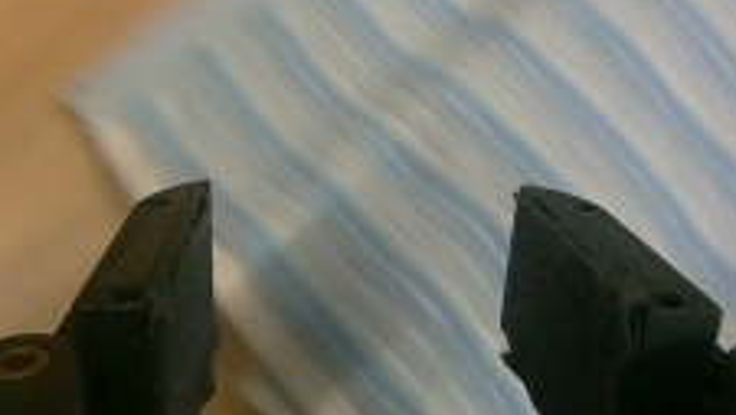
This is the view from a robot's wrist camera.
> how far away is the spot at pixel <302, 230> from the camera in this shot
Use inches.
about 6.5 inches
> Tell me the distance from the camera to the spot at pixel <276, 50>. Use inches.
about 6.8 inches
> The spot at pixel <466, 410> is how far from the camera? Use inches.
about 6.3 inches
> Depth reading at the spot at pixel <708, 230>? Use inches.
about 7.1 inches
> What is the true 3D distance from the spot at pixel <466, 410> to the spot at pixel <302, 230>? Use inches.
about 2.2 inches
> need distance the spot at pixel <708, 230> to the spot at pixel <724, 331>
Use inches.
about 1.0 inches
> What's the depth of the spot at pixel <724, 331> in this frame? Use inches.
about 6.9 inches
